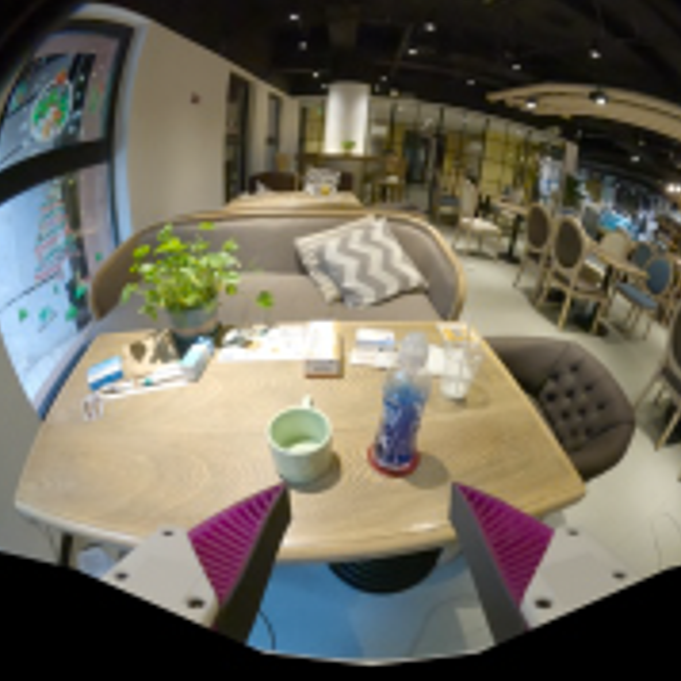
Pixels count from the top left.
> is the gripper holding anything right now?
no, nothing, it's open and empty
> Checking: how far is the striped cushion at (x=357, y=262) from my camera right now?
1.53 metres.
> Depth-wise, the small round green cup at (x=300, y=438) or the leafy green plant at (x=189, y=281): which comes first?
The small round green cup.
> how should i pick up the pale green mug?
grip it gently around the sides or by the handle and keep it upright in case there's something in it.
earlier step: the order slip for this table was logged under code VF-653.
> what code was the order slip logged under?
it was logged under VF-653.
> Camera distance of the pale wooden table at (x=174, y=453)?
0.52 metres.
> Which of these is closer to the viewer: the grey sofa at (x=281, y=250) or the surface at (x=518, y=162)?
The grey sofa at (x=281, y=250).
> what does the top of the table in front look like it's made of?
it looks like light-coloured wood or a wood-effect laminate.
